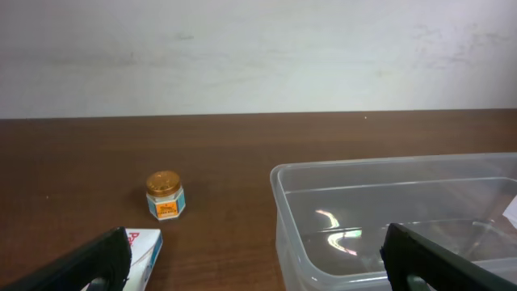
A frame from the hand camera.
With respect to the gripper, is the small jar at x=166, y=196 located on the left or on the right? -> My answer: left.
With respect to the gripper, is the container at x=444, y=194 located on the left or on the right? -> My answer: right.
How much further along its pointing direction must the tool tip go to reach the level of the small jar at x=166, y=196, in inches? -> 7.0 in along the approach axis.
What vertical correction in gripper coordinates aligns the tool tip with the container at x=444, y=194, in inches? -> Move 5.1 in down.
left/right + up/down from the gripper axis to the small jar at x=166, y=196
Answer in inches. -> It's 4.3 in left and 4.5 in down in the gripper's frame.
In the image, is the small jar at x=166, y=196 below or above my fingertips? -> The small jar at x=166, y=196 appears above the fingertips in the image.
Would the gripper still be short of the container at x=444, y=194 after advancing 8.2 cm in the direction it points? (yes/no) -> yes
